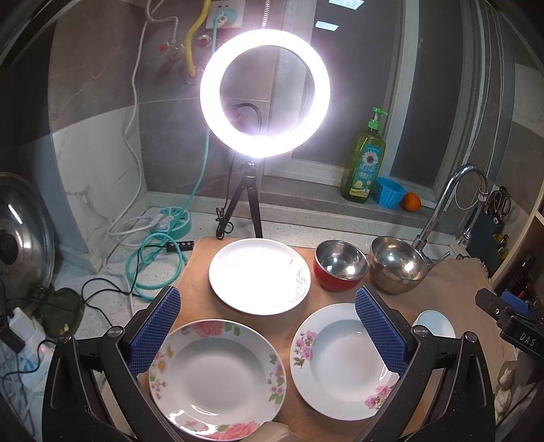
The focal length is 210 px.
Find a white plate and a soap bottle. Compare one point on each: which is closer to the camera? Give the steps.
White plate: at (261, 276), depth: about 38.7 cm
Soap bottle: at (359, 175), depth: about 52.9 cm
Comparison: 38.7 < 52.9
Closer: white plate
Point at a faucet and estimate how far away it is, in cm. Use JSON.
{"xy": [420, 241], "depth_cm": 43.9}
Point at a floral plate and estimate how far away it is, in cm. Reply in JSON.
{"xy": [339, 372], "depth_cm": 24.5}
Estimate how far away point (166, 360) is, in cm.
21.4
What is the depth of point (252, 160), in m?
0.412
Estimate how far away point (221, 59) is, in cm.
25.2
